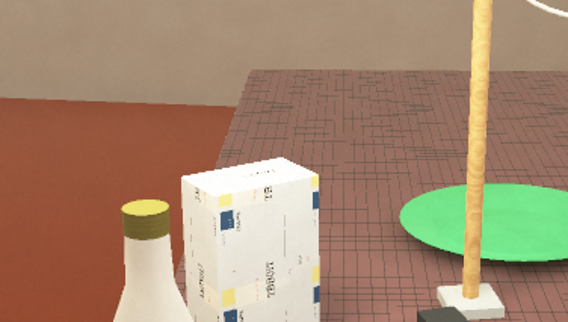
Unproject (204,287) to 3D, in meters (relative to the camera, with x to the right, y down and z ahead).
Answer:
(-0.069, 0.112, 0.975)

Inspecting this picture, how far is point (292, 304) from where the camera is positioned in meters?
1.00

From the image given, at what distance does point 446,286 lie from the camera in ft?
3.67

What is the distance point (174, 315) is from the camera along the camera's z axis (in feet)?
2.40

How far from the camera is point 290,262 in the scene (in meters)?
0.98

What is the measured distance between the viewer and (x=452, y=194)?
54.72 inches

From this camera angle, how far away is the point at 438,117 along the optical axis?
5.925ft

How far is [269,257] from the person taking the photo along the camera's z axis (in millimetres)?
972

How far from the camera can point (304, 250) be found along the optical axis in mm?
990

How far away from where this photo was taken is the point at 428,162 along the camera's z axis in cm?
157.0
